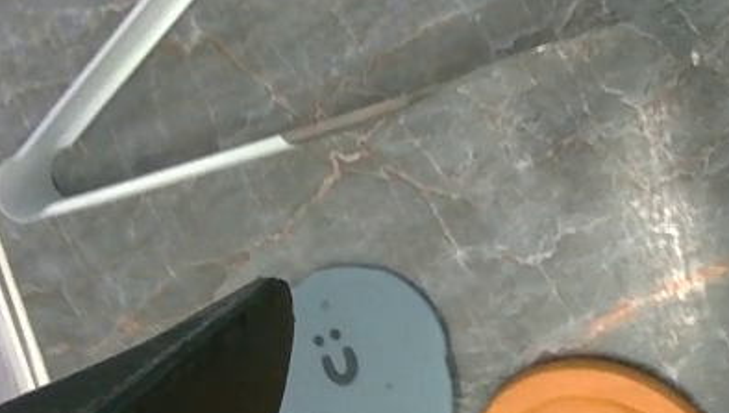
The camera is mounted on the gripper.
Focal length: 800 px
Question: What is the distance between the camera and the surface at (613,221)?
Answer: around 240 mm

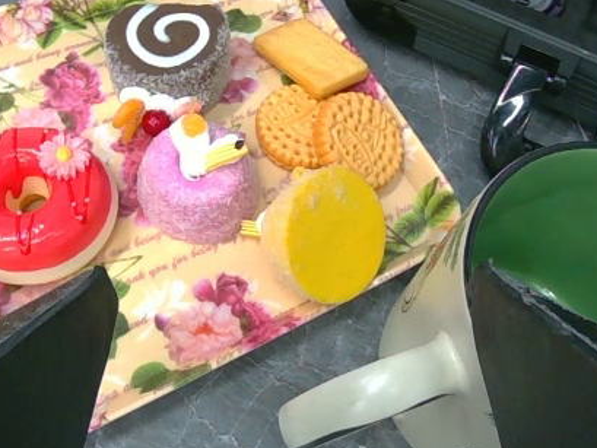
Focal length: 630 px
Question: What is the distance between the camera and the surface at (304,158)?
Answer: around 296 mm

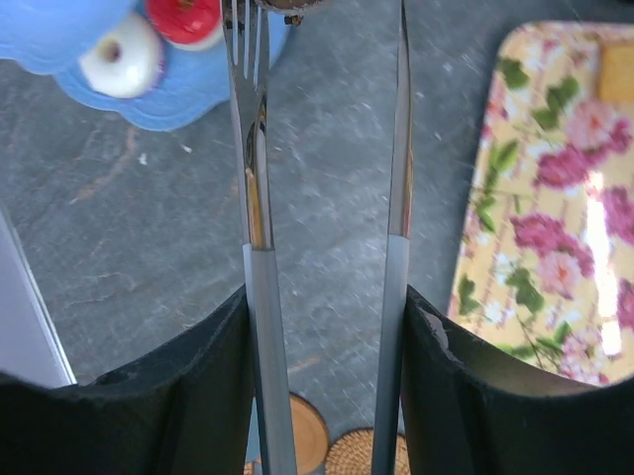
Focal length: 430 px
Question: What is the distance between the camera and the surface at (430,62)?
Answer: around 305 mm

